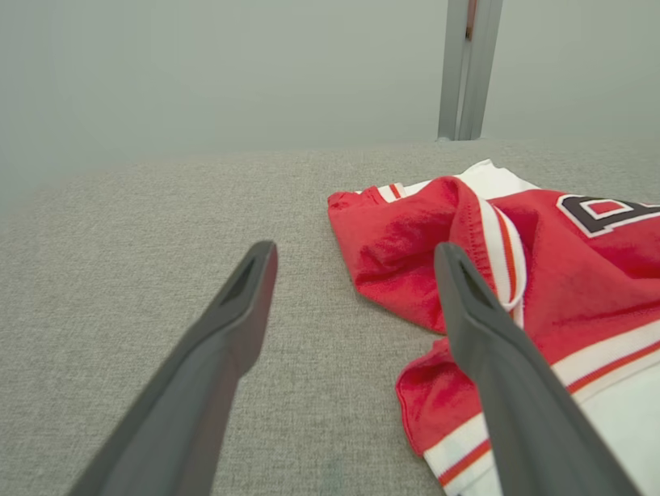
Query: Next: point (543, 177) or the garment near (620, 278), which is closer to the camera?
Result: Closer: the garment near (620, 278)
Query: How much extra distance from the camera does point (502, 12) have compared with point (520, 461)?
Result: It's 51.1 centimeters farther away.
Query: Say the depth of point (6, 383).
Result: That's 20.5 centimeters.
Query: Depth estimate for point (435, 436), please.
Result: About 15.4 centimeters from the camera.
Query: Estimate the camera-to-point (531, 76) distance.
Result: I'd say 62.6 centimeters.
